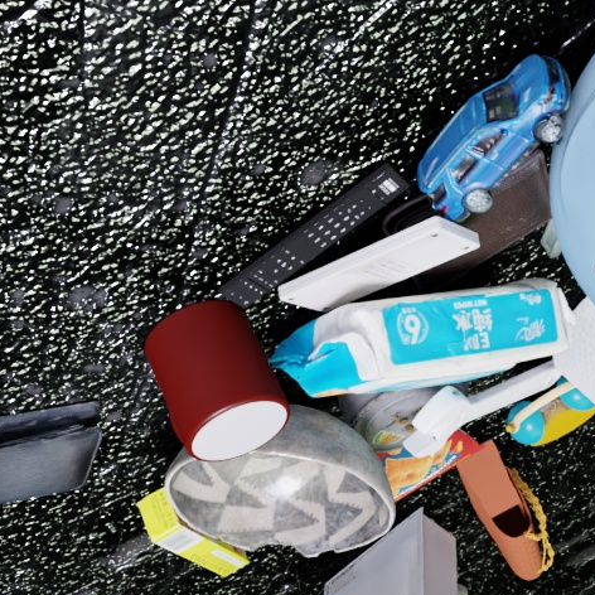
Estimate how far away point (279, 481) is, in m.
0.874
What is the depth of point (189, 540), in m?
0.998
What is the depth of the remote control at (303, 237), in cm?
75.4
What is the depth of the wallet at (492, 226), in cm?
80.9
